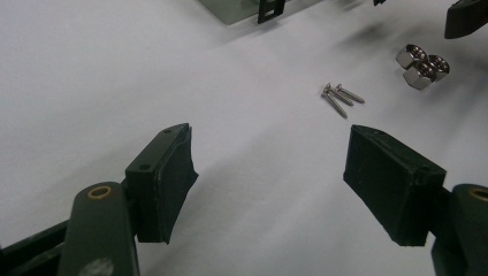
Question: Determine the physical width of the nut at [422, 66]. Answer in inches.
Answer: Around 0.9 in, I'd say.

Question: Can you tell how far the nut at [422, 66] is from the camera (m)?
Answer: I'd estimate 0.209 m.

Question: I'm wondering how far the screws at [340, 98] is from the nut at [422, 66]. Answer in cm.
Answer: I get 9.1 cm.

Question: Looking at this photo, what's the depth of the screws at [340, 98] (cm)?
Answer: Maybe 18.2 cm.

